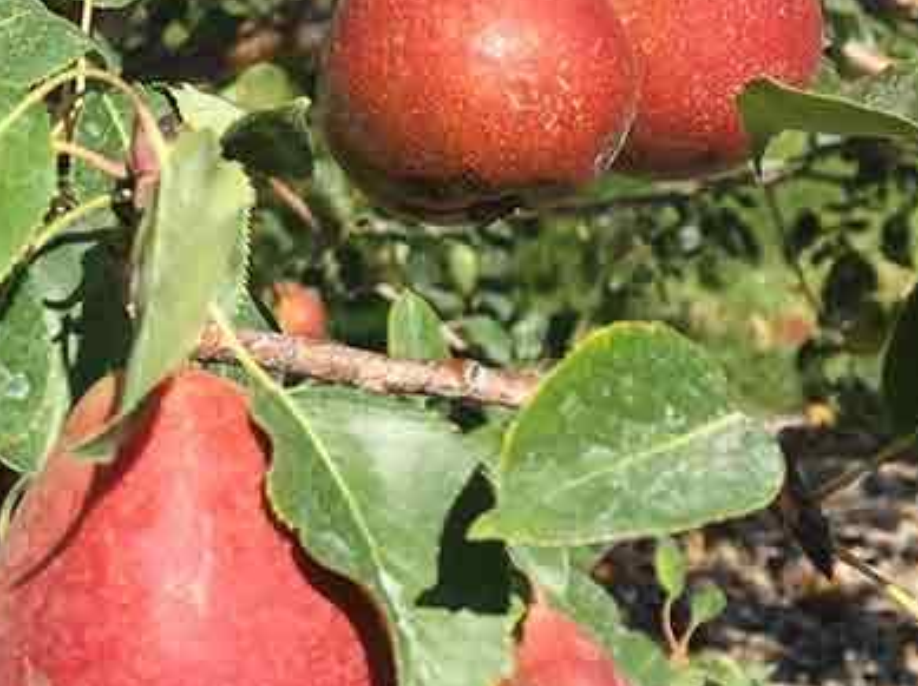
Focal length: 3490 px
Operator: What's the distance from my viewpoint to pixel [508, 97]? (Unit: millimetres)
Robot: Its depth is about 717 mm.
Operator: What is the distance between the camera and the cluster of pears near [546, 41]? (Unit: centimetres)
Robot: Maybe 72.1 cm.
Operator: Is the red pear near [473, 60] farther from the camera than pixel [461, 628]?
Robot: Yep
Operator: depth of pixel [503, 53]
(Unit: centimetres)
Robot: Estimated at 71.8 cm.
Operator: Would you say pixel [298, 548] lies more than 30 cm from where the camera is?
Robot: Yep
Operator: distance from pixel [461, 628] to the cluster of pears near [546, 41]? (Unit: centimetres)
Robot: Close to 14.6 cm.
